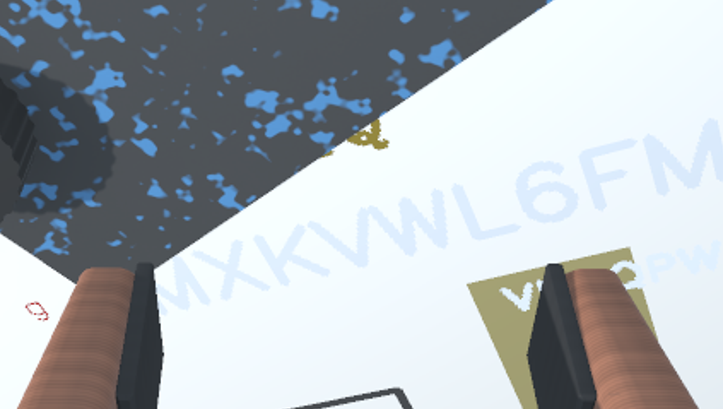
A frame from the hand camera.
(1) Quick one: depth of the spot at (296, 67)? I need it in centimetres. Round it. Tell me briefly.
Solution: From the viewpoint of this photo, the spot at (296, 67) is 22 cm away.
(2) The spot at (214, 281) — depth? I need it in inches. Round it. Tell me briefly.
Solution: From the viewpoint of this photo, the spot at (214, 281) is 10 in away.
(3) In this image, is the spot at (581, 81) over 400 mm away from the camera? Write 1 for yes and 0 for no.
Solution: 0
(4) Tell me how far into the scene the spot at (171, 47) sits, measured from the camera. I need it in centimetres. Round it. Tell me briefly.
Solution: The spot at (171, 47) lies at roughly 21 cm from the camera.
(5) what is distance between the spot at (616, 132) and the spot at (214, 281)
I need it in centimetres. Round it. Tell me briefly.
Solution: The spot at (214, 281) lies at a distance from the spot at (616, 132) of about 10 cm.
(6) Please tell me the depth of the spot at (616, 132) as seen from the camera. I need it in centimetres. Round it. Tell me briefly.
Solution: The camera is separated from the spot at (616, 132) by 23 cm.
